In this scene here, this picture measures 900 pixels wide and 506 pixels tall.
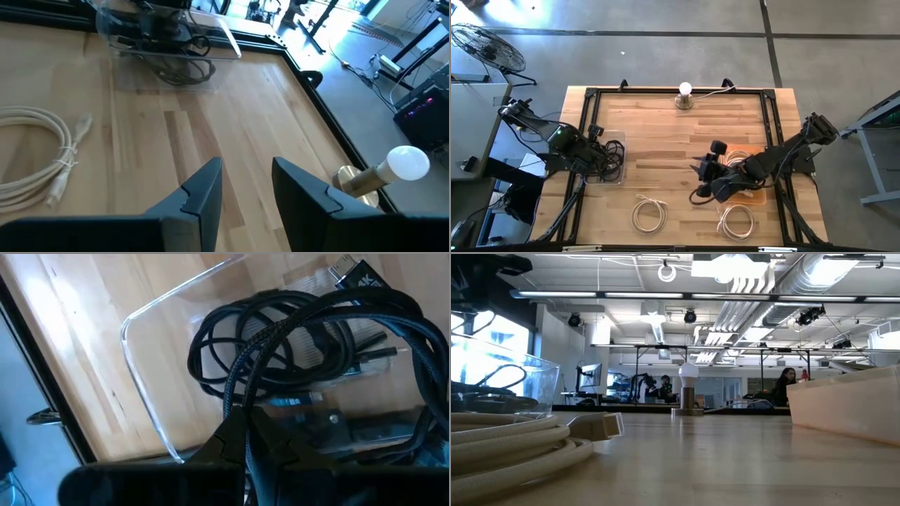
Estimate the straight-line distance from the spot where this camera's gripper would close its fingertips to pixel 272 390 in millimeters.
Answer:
133

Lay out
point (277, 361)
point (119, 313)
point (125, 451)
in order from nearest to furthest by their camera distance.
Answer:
point (277, 361) → point (119, 313) → point (125, 451)

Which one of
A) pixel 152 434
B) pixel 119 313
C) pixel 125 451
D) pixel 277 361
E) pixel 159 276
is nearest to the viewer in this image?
pixel 277 361

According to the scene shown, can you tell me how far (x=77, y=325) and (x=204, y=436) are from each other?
25.8 centimetres

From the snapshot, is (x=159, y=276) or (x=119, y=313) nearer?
(x=159, y=276)

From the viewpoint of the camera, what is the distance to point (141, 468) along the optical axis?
0.115 feet

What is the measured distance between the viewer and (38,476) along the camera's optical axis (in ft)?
6.754

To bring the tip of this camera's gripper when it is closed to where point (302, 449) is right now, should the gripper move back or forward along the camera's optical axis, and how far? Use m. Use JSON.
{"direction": "back", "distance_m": 0.044}

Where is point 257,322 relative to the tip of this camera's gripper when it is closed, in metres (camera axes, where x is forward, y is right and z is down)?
(0.144, 0.025, -0.086)

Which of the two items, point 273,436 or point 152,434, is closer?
point 273,436

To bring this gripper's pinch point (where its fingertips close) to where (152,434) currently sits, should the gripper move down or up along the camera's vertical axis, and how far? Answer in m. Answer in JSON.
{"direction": "down", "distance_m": 0.066}

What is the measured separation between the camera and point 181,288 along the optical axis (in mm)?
280

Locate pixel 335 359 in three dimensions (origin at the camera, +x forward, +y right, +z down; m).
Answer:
(0.218, 0.105, -0.021)

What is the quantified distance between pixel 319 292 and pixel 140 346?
0.791 feet

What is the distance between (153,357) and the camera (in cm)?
32.2

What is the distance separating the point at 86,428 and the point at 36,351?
0.514 feet

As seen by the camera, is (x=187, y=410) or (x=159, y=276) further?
(x=187, y=410)

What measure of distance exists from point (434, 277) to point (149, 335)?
0.316 m

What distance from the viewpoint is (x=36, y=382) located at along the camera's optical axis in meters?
0.385

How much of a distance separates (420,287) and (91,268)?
38.7 cm

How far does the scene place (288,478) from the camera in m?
0.055

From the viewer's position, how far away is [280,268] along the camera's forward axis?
242 mm

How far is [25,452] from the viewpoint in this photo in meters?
2.016

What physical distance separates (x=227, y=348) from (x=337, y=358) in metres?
0.126

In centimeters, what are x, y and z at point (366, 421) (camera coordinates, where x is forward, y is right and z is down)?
(24.9, 15.6, 4.3)

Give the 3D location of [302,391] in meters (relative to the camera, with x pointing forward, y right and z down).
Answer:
(0.239, 0.080, 0.010)

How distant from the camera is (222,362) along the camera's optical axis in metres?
0.278
